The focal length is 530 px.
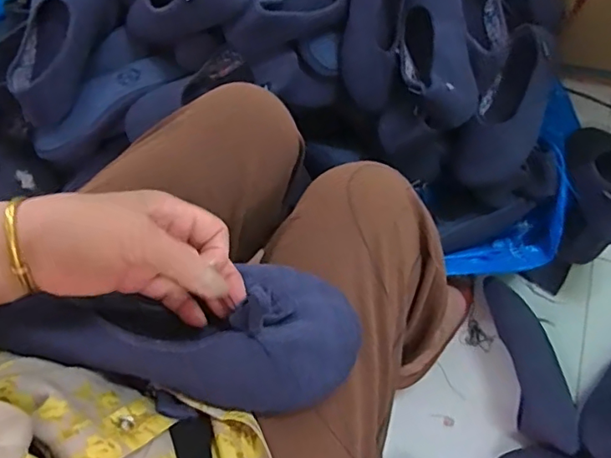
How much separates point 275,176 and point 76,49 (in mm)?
467

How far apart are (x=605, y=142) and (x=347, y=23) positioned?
0.477 m

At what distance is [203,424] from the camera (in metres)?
0.358

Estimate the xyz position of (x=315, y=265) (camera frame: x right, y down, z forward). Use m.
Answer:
(0.007, 0.027, 0.402)

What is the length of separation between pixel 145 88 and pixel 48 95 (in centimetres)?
13.4

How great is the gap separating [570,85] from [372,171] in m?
0.741

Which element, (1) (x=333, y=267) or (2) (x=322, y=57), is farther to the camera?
(2) (x=322, y=57)

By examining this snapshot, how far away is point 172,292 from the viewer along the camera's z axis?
36.4 centimetres

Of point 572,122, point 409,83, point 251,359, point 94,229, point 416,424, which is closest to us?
point 94,229

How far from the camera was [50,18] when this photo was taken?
2.401ft

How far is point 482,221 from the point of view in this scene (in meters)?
0.839

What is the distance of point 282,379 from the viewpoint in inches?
13.61

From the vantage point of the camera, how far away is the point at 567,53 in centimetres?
92.9

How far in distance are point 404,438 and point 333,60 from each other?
0.565 meters

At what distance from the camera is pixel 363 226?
0.400m

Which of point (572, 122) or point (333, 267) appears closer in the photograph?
point (333, 267)

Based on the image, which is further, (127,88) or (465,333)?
(465,333)

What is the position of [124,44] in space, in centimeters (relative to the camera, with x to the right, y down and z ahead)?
(-28.1, -28.5, 79.6)

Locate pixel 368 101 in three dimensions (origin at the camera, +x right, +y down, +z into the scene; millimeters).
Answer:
(93, -191, 793)

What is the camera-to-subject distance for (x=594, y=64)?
0.945 m

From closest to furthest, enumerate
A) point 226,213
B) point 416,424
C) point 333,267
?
point 333,267
point 226,213
point 416,424

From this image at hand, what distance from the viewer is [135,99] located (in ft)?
2.444

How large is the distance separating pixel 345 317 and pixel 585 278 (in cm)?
68.7
